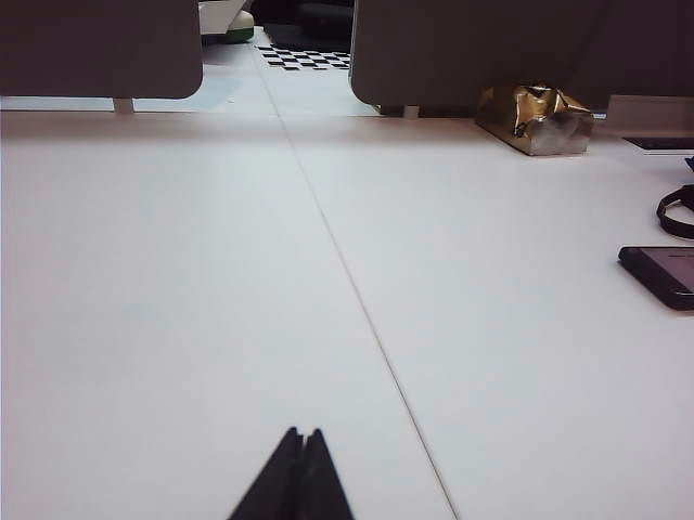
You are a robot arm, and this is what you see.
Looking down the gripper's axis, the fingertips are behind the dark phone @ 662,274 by 0.280 m.
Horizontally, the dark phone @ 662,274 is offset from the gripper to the right.
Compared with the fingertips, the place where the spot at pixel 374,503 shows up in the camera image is lower.
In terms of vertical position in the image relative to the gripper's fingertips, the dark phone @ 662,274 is further up.
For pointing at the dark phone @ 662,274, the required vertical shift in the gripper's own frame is down.
